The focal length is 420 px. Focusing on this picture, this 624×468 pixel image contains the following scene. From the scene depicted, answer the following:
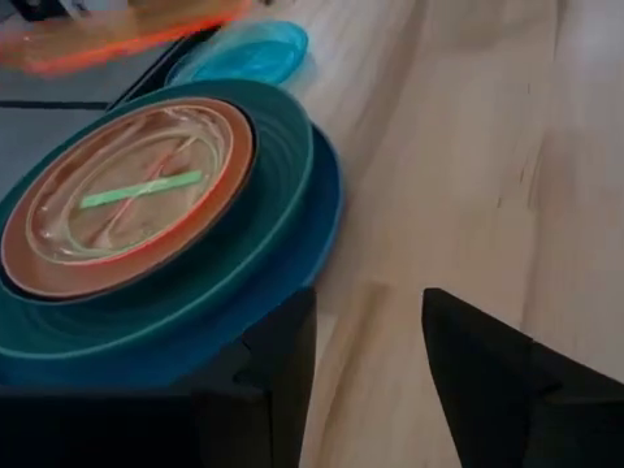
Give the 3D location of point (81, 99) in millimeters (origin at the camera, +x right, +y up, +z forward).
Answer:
(-1437, 841, 2714)

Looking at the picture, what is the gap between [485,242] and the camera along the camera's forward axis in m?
0.239

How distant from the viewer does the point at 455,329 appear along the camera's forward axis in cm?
8.1

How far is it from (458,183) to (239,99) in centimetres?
18.5

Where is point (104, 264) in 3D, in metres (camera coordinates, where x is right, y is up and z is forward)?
(-0.122, -0.018, 0.256)

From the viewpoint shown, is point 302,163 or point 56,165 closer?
point 302,163

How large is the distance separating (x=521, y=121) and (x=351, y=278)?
0.171 m

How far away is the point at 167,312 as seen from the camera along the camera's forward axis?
9.24 inches

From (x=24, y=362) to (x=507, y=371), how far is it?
251 mm

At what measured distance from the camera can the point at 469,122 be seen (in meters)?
0.306

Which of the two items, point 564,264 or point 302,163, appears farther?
point 302,163

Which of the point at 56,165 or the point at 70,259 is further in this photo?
the point at 56,165

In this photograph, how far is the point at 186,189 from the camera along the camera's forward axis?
0.308 meters

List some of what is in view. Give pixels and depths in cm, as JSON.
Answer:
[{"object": "teal plate", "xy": [271, 164], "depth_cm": 29.1}, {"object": "tan-brown plate", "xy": [229, 176], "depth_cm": 27.7}, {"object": "blue plate", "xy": [297, 265], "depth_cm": 24.2}]

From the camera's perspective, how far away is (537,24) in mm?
363

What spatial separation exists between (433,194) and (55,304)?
23.5 cm

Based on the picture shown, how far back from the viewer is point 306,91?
1.283ft

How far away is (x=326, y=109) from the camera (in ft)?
1.195
